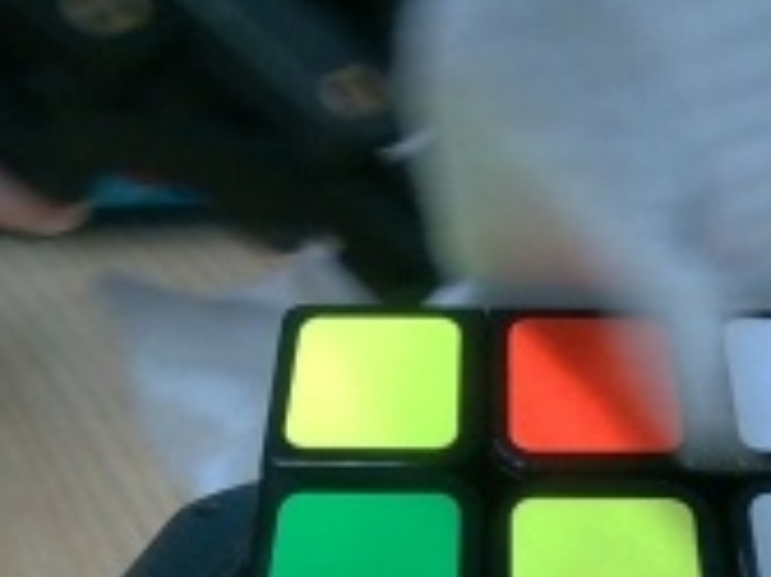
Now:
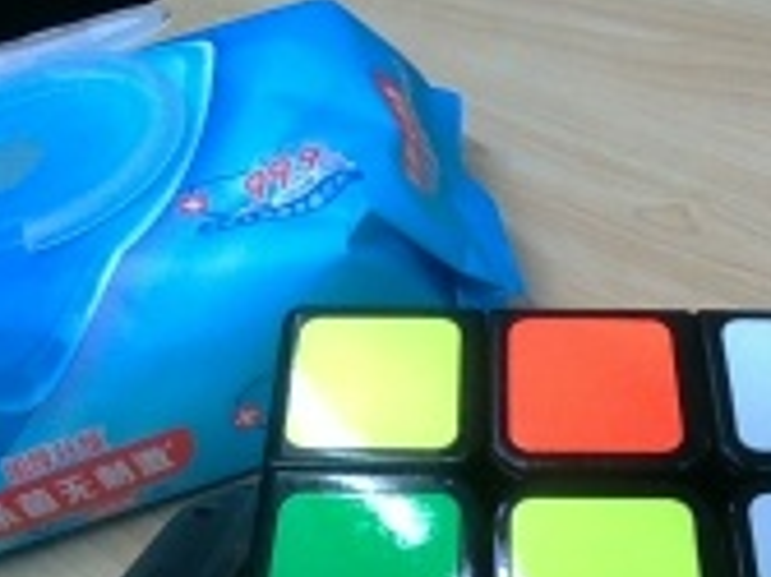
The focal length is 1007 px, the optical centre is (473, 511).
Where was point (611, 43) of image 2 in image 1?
out of view
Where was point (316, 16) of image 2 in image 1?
out of view
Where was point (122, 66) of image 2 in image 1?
out of view
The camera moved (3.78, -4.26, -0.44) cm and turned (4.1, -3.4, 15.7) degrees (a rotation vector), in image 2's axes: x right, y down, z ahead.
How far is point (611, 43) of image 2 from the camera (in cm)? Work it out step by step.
Same point in image 1: out of view, so can't triangulate
Depth ≈ 35.4 cm
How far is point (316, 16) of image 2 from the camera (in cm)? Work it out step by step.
Same point in image 1: out of view, so can't triangulate
Depth ≈ 27.2 cm
